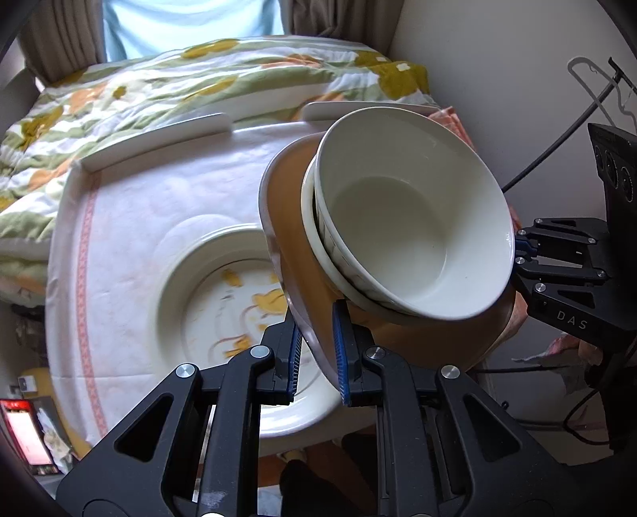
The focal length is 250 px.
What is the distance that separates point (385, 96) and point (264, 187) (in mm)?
782

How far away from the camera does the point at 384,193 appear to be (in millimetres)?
144

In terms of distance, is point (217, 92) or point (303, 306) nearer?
point (303, 306)

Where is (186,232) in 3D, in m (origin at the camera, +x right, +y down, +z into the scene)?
(-0.151, -0.015, 0.252)

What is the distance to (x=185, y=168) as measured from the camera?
0.285 m

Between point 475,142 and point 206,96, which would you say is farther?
point 475,142

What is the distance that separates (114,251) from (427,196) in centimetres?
33.1

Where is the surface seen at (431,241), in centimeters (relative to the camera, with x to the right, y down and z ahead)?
(7.0, -0.2, 14.3)

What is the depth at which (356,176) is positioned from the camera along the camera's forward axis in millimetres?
138

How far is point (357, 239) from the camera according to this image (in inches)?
5.28

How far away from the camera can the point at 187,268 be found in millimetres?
200

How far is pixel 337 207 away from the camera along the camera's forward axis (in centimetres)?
13.4

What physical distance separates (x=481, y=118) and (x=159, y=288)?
1062mm

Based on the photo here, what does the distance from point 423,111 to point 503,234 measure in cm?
37.5

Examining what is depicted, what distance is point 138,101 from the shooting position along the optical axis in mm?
566

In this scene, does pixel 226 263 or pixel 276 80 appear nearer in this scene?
pixel 226 263

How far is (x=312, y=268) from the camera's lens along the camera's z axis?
0.108 m
